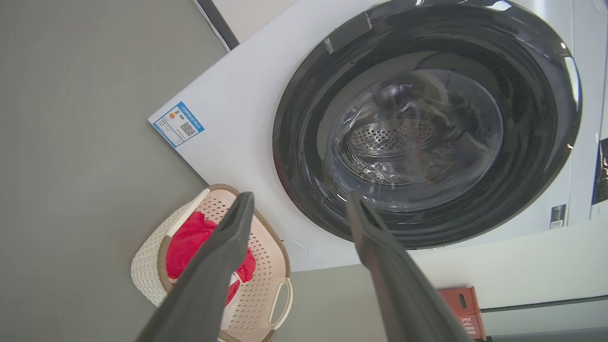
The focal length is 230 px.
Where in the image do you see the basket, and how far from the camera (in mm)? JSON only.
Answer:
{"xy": [266, 266], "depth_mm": 558}

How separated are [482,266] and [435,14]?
52.09 inches

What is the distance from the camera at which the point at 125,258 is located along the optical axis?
390 millimetres

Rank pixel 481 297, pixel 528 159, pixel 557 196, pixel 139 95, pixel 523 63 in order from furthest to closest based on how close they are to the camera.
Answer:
pixel 481 297, pixel 139 95, pixel 557 196, pixel 528 159, pixel 523 63

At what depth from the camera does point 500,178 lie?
393 millimetres

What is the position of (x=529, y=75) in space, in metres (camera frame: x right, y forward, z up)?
(0.293, 0.280, 0.111)

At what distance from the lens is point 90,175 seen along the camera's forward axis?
1.268 feet

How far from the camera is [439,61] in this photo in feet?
1.042

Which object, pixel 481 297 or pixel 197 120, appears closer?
pixel 197 120

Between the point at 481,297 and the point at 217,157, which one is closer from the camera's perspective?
the point at 217,157

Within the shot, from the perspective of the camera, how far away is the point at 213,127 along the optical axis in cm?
47.5

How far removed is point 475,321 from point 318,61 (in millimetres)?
1575

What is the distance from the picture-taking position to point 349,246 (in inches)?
23.67

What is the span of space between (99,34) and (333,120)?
0.533 metres

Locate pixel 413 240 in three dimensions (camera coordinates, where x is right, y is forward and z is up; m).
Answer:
(0.250, 0.511, -0.175)

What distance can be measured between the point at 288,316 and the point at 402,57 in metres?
0.725

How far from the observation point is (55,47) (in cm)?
39.3

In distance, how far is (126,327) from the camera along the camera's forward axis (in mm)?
360

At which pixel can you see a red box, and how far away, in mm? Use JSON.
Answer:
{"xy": [463, 308], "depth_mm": 1196}
